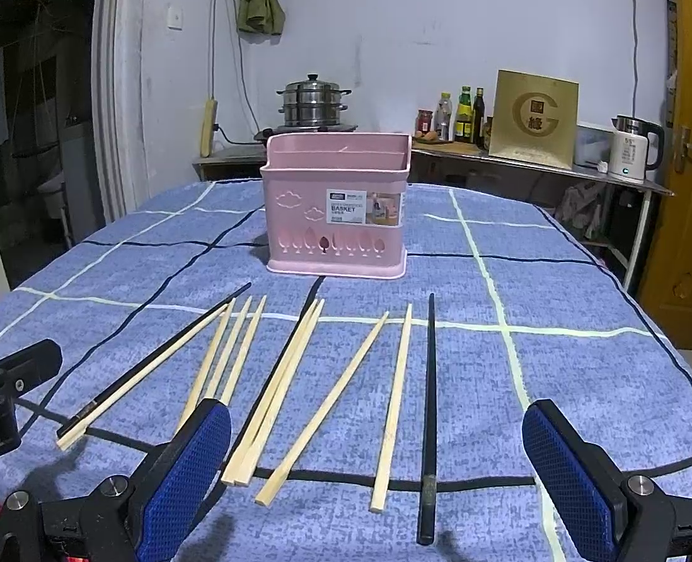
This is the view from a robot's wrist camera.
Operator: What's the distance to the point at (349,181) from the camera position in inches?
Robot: 14.1 inches
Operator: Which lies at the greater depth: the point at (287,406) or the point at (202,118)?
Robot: The point at (202,118)
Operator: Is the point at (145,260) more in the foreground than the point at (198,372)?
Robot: No
